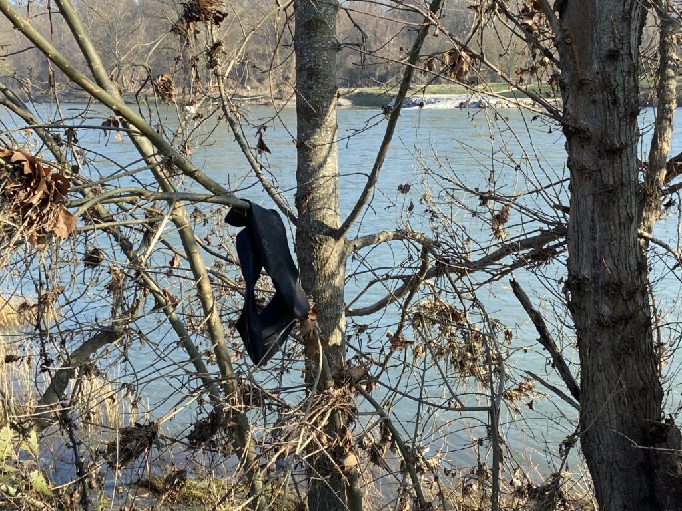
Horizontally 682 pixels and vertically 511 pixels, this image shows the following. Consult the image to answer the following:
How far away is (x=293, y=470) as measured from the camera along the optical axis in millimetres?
2797

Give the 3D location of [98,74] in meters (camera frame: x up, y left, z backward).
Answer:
(0.87, 1.16, -3.48)

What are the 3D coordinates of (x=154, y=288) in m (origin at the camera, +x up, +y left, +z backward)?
(-0.17, 0.94, -3.65)

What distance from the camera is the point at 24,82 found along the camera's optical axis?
4.12 metres

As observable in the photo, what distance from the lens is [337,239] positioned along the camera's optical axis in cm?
361

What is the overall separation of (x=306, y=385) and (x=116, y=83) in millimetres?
2061

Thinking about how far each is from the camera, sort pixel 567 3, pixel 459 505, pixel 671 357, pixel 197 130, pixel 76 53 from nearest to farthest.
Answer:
1. pixel 567 3
2. pixel 671 357
3. pixel 197 130
4. pixel 459 505
5. pixel 76 53

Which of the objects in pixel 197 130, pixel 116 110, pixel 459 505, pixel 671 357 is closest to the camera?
pixel 116 110

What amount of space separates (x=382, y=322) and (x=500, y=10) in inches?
176

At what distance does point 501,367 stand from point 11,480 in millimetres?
2599

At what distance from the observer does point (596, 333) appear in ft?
10.7

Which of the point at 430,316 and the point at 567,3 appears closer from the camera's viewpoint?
the point at 567,3

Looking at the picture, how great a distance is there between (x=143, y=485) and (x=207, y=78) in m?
3.32

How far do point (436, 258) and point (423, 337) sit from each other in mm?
618

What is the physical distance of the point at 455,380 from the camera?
18.5 ft

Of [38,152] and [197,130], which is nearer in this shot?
[38,152]

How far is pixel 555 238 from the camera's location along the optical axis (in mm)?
3826

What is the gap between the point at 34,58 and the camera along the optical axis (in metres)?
7.62

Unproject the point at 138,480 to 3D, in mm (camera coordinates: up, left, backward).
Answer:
(-966, 868, -3109)

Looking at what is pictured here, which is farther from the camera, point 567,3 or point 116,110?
point 567,3

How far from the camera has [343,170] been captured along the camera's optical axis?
10.8 meters

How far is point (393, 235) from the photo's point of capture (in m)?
4.01

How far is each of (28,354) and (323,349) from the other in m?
1.87
